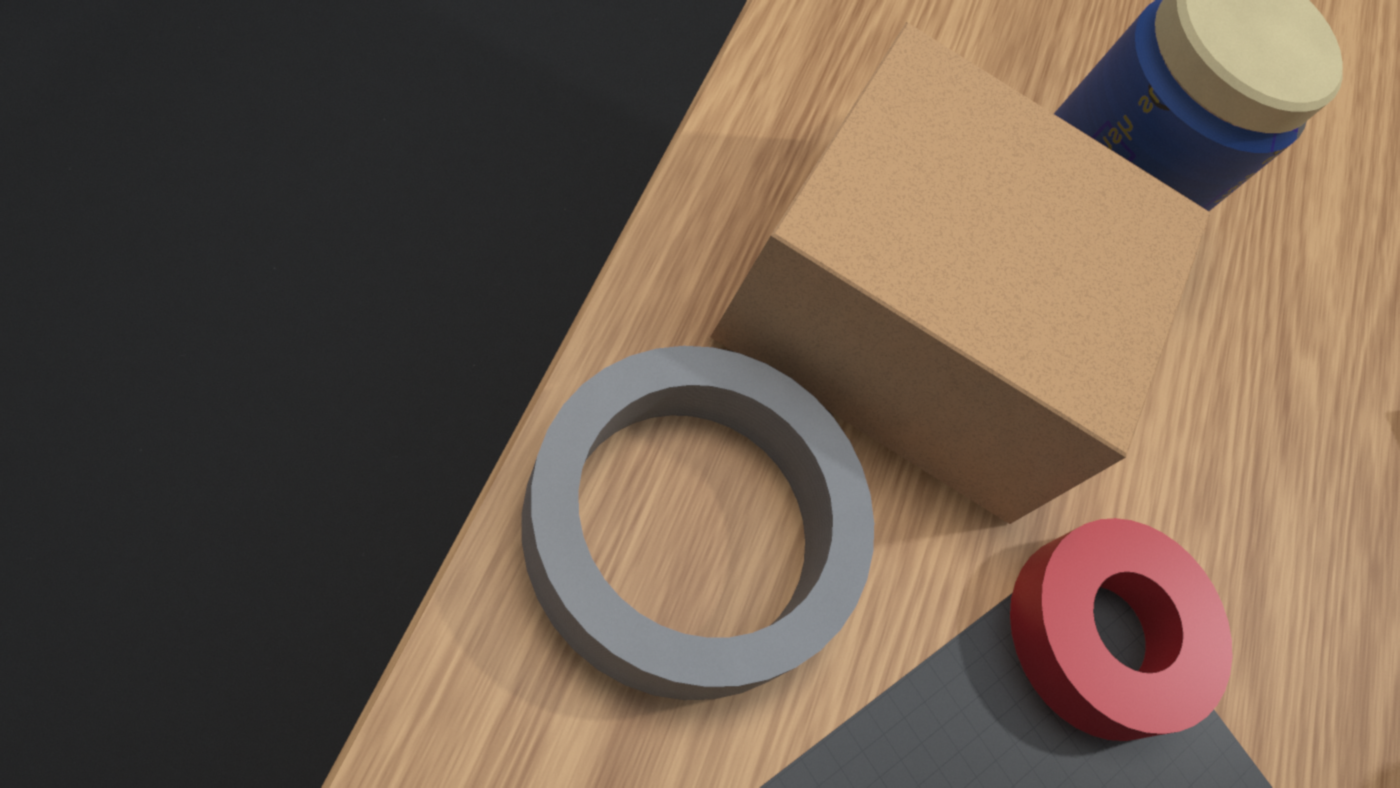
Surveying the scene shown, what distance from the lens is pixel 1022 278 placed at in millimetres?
318

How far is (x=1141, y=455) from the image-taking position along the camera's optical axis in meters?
0.39

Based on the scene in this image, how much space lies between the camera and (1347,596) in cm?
38.4

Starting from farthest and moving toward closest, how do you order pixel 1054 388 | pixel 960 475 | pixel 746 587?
pixel 960 475 → pixel 746 587 → pixel 1054 388

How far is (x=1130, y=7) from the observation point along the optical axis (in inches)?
19.22

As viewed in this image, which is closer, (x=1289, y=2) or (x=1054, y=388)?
(x=1054, y=388)

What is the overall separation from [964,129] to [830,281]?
7.7 centimetres

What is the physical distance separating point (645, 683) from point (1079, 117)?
0.25 meters

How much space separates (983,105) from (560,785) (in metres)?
0.24

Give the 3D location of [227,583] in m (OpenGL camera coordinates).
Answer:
(-0.423, -0.170, -0.956)

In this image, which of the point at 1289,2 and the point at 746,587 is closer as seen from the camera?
the point at 746,587

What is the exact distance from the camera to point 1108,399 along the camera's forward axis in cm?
30.8

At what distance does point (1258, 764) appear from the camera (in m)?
0.35

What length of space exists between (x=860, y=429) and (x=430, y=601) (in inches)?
5.86

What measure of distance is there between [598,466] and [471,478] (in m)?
0.75

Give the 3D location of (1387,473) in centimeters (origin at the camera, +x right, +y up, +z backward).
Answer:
(26.6, -3.1, -41.3)

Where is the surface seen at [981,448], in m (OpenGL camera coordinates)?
(0.088, -0.017, -0.332)

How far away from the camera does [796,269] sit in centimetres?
30.7

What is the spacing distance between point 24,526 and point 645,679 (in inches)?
33.92

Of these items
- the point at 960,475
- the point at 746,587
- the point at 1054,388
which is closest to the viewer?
the point at 1054,388

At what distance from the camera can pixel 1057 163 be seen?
342 mm

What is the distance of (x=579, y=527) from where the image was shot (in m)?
0.29
